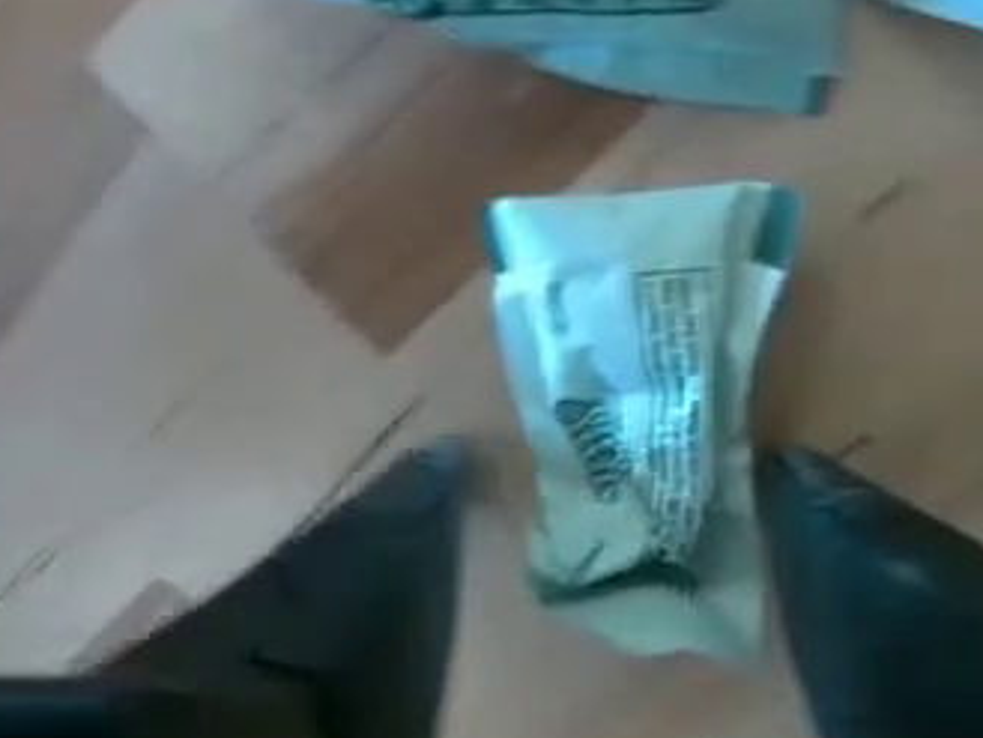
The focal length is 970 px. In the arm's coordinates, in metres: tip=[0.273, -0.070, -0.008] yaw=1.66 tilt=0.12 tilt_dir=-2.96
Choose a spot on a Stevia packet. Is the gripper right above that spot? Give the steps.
Stevia packet: pixel (637, 419)
Spot straight below the gripper: (628, 494)
Error right in the image ≈ -0.001 m
Error up in the image ≈ 0.013 m
Image right, in the arm's axes = (cos(yaw), sin(yaw)) = (cos(1.66), sin(1.66)) = (-0.089, 0.996)
Image up, in the arm's axes = (-sin(yaw), cos(yaw)) = (-0.996, -0.089)
Move = error right · image right + error up · image up = -0.001 · (-0.089, 0.996) + 0.013 · (-0.996, -0.089) = (-0.013, -0.002) m
New position = tip + move = (0.273, -0.070) + (-0.013, -0.002) = (0.260, -0.072) m
Distance to move = √((-0.013)² + (-0.002)²) = 0.013 m
Lined up (within 0.02 m)? 0.013 < 0.02, so yes
